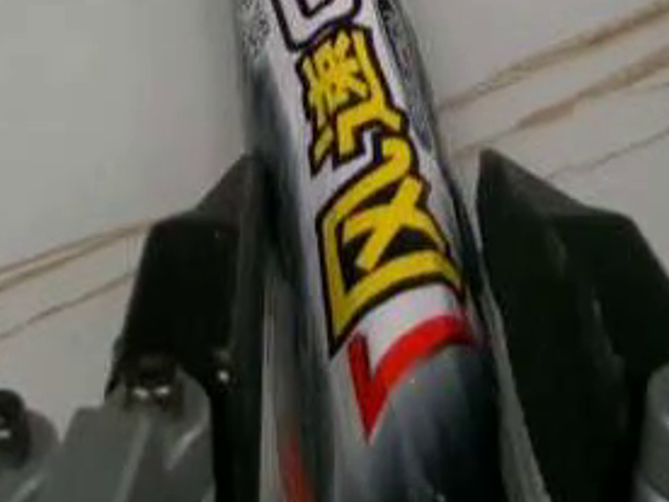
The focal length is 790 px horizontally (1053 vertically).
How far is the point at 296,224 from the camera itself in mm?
116

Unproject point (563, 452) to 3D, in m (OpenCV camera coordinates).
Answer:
(0.028, 0.018, 0.099)

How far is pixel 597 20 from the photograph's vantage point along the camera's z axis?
15.6 centimetres

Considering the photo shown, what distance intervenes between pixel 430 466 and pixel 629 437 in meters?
0.022

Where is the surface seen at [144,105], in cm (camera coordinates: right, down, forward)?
(-4.0, -2.3, 16.2)

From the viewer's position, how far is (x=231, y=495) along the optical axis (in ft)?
0.301

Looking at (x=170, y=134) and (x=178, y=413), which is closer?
(x=178, y=413)

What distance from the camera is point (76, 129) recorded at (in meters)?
0.161

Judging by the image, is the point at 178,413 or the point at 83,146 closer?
the point at 178,413

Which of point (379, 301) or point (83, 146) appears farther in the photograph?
point (83, 146)

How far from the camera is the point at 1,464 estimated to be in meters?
0.083

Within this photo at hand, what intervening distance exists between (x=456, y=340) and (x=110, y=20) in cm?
11.1

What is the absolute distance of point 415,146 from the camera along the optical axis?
4.57 inches

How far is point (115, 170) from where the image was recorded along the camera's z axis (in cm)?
15.4

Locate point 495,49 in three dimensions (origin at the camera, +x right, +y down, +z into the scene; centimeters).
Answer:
(3.2, -3.0, 15.7)

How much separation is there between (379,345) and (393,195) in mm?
18

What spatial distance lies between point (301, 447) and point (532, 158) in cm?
6.3

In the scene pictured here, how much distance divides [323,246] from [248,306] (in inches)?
0.56

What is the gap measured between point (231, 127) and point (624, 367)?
0.089 m

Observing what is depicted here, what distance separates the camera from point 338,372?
0.102 metres

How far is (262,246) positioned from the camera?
0.116 m
